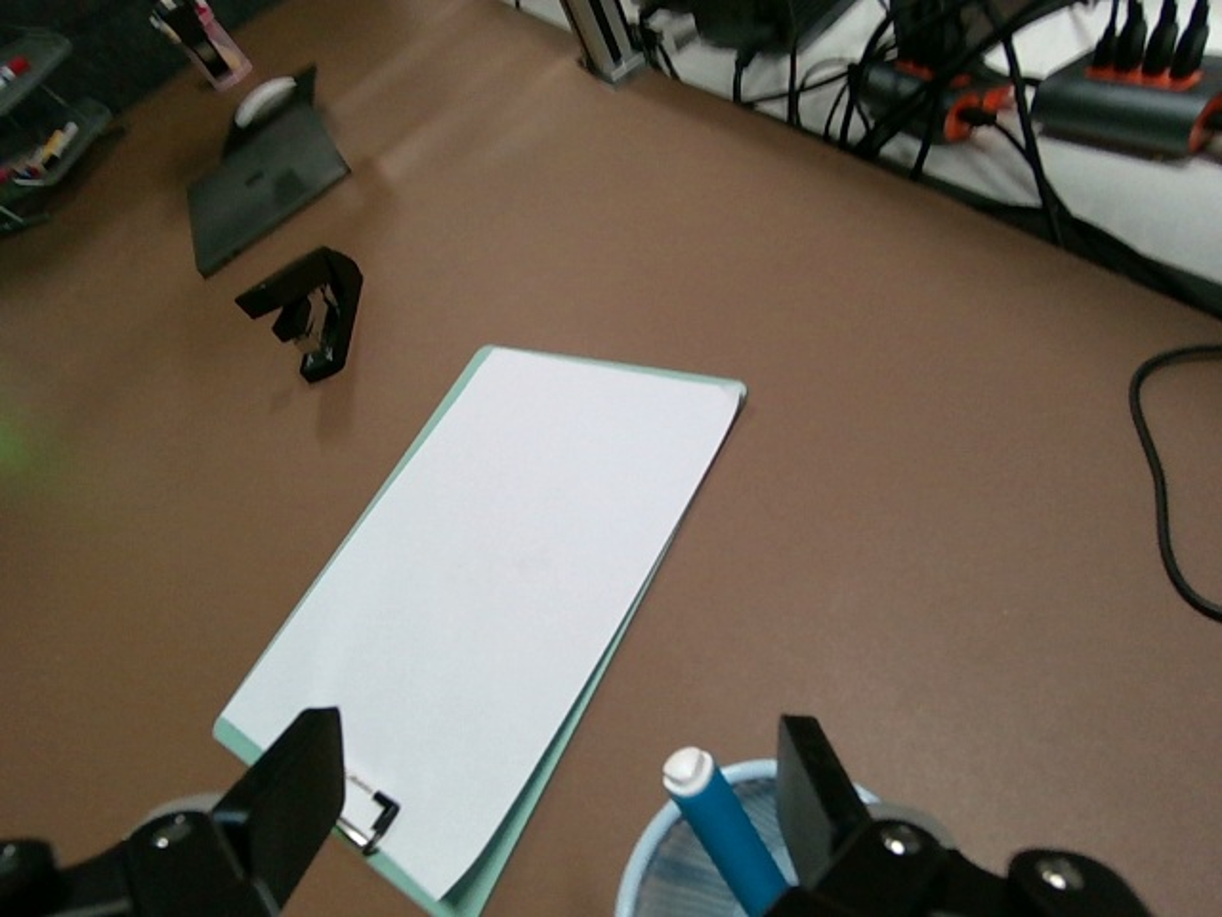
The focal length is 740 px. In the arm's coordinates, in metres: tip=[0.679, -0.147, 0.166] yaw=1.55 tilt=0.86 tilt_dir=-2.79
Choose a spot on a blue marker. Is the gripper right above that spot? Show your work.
Blue marker: pixel (736, 845)
Going straight down, the gripper lands at: (670, 800)
Error right in the image ≈ 0.020 m
Error up in the image ≈ -0.015 m
Image right, in the arm's axes = (cos(yaw), sin(yaw)) = (cos(1.55), sin(1.55)) = (0.021, 1.000)
Image up, in the arm's axes = (-sin(yaw), cos(yaw)) = (-1.000, 0.021)
Move = error right * image right + error up * image up = 0.020 * (0.021, 1.000) + (-0.015) * (-1.000, 0.021) = (0.015, 0.020) m
Target = tip + move = (0.679, -0.147) + (0.015, 0.020) = (0.694, -0.127) m
Length of the move = sqrt(0.015^2 + 0.020^2) = 0.025 m
Lined up (within 0.02 m)? 0.025 >= 0.02, so no
